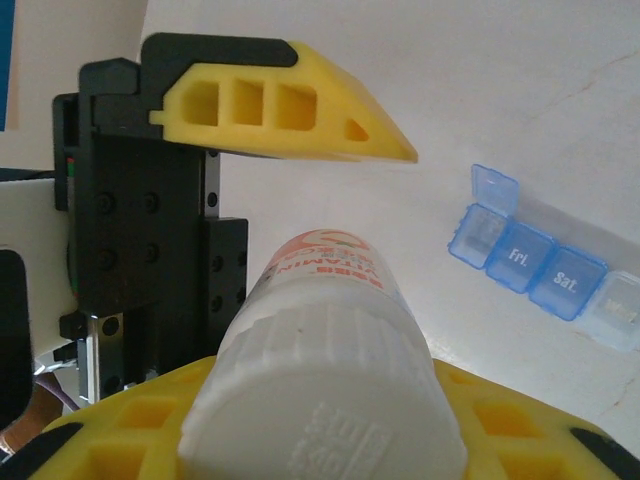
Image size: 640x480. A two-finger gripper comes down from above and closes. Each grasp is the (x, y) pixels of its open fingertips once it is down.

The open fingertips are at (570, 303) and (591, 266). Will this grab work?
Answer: No

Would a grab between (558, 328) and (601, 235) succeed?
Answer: Yes

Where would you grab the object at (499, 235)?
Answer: [[548, 318], [594, 239]]

